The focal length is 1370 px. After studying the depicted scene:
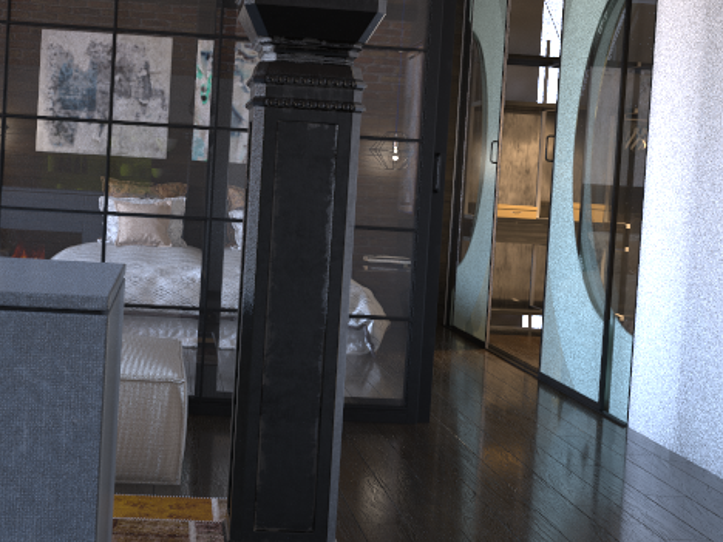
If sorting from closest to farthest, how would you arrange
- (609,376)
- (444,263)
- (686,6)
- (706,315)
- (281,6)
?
1. (281,6)
2. (706,315)
3. (686,6)
4. (609,376)
5. (444,263)

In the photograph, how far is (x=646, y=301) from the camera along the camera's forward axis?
5945mm

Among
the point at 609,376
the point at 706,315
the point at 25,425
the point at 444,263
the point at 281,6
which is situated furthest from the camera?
the point at 444,263

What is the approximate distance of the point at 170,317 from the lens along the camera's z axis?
5637 mm

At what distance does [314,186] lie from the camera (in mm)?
1943

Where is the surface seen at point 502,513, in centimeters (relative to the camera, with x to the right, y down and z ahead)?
(44, 75, 429)

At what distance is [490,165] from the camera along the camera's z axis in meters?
8.86

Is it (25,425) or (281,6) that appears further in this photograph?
(281,6)

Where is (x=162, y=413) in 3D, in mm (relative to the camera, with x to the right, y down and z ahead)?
(-631, 451, 4333)

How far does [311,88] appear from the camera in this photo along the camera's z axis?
1924 mm

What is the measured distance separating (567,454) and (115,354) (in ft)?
12.0

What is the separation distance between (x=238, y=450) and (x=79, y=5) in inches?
154

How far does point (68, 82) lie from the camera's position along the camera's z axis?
5512 millimetres

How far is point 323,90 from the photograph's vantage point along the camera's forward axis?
6.32 ft

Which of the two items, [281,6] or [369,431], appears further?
[369,431]

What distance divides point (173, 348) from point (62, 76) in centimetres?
130

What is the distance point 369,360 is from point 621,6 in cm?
209

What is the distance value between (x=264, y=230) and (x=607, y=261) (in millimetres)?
4664

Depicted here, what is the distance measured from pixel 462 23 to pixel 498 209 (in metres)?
1.43

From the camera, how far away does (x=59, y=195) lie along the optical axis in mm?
5540

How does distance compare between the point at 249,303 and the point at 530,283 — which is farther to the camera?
the point at 530,283

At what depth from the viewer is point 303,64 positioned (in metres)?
1.92

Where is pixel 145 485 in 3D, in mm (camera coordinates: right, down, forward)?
(-684, 681, 4332)
